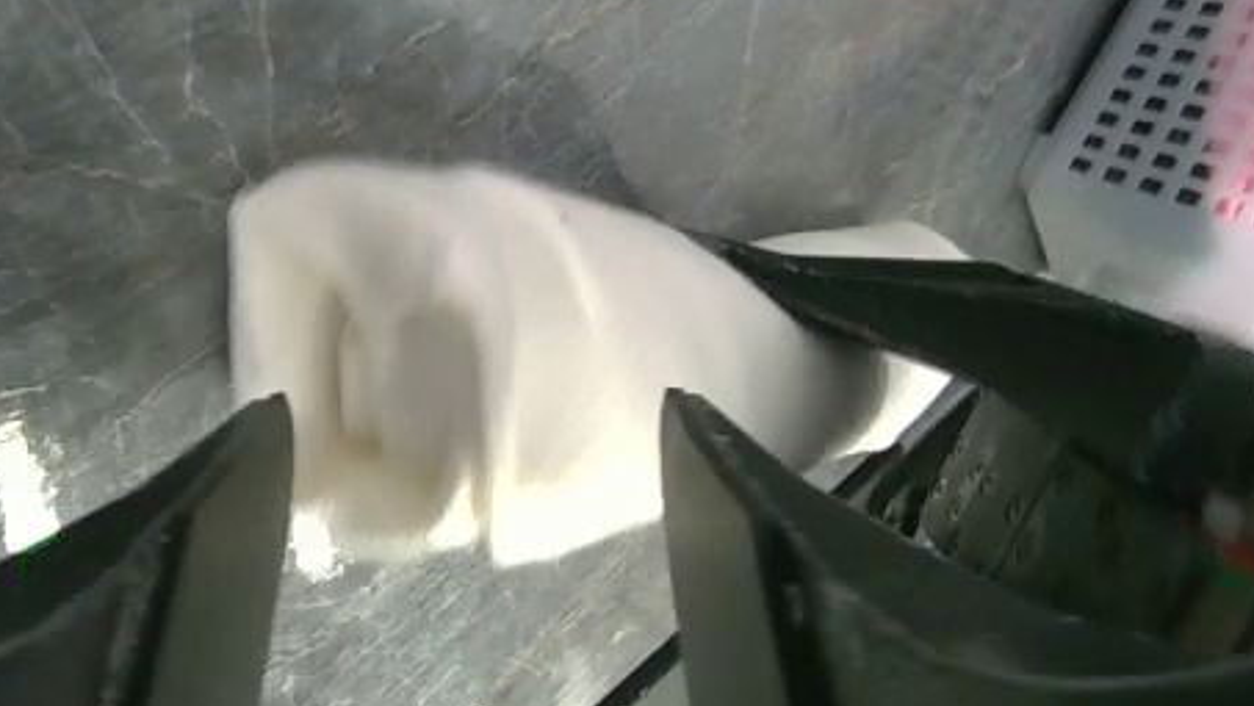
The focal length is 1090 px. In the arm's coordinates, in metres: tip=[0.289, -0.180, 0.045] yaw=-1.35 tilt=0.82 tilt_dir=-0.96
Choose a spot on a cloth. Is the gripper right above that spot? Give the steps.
Cloth: at (474, 333)
Where the gripper would land: (416, 377)
Error right in the image ≈ 0.008 m
Error up in the image ≈ 0.006 m
Image right, in the arm's axes = (cos(yaw), sin(yaw)) = (cos(-1.35), sin(-1.35)) = (0.219, -0.976)
Image up, in the arm's axes = (-sin(yaw), cos(yaw)) = (0.976, 0.219)
Move = error right · image right + error up · image up = 0.008 · (0.219, -0.976) + 0.006 · (0.976, 0.219) = (0.008, -0.006) m
Target = tip + move = (0.289, -0.180) + (0.008, -0.006) = (0.297, -0.186) m
Distance to move = √(0.008² + (-0.006)²) = 0.010 m
Lined up (within 0.02 m)? 0.010 < 0.02, so yes
